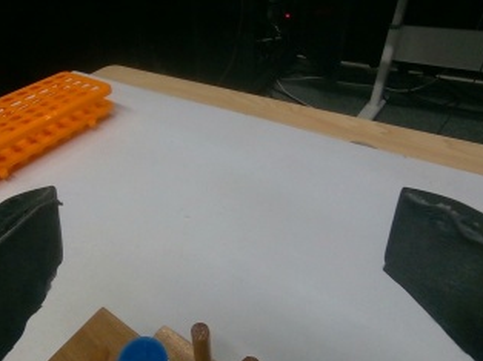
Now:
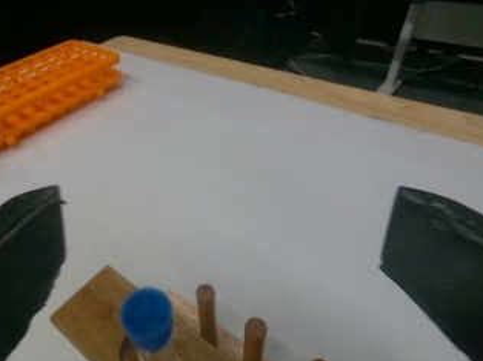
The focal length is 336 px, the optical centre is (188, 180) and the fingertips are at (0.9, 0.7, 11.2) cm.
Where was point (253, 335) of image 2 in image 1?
out of view
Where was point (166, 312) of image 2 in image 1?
[162, 359]
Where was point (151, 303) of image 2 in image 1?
[147, 352]
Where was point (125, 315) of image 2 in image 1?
out of view
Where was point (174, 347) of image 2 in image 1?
out of view
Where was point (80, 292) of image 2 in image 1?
[75, 336]
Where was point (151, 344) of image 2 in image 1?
out of view
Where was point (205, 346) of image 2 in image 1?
out of view
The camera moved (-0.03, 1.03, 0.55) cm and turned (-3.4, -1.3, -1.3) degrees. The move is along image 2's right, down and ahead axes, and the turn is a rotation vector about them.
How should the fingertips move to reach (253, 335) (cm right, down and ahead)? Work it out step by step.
Match in image 1: out of view, so can't triangulate
Depth: about 14.7 cm
Right of the camera = (x - centre x) * depth / focal length = (253 - 188) * 14.7 / 336 = 2.8 cm
Down from the camera = (y - centre y) * depth / focal length = (335 - 180) * 14.7 / 336 = 6.8 cm
Offset = (right, down, depth) - fingertips = (2.8, 6.8, 14.7) - (0.9, 0.7, 11.2) = (1.9, 6.1, 3.5) cm
Would the fingertips close on that exact spot? no
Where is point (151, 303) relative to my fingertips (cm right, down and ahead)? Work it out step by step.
Match in image 1: (147, 352)
Lens distortion: small
Corrected for the turn = (147, 352) rotated by (3.4, 1.3, 1.3) degrees = (152, 326)
Shift in y = 326 - 303 = 23 px
Pixels from centre = 326 - 180 = 146 px
Depth = (focal length * move down - pixels from centre * move ahead) / shift = (336 * 1.03 - 146 * 0.55) / 23 = (346.08 - 80.3) / 23 = 265.78 / 23 = 11.6 cm
Right of the camera = (x - centre x) * depth / focal length = (151 - 188) * 11.6 / 336 = -1.3 cm
Down from the camera = (y - centre y) * depth / focal length = (303 - 180) * 11.6 / 336 = 4.2 cm
Offset = (right, down, depth) - fingertips = (-1.3, 4.2, 11.6) - (0.9, 0.7, 11.2) = (-2.2, 3.5, 0.4) cm
Would the fingertips close on that exact spot? no
